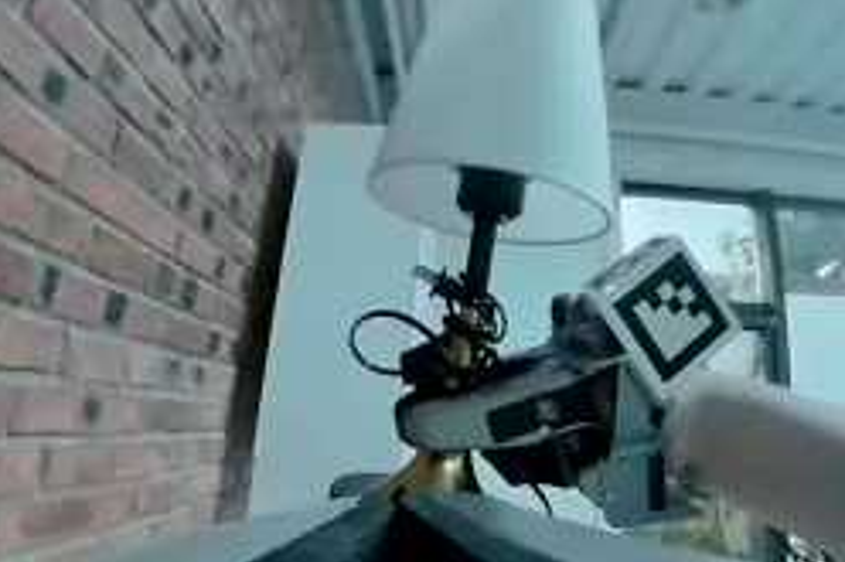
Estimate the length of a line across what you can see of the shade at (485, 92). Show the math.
Physical span: about 12.0 cm
Edges: (407, 79), (605, 113)
Apparent span = sqrt((605 - 407)^2 + (113 - 79)^2) = 201 px
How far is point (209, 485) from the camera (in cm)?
81.6
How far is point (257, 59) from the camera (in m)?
0.917
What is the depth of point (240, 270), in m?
0.921
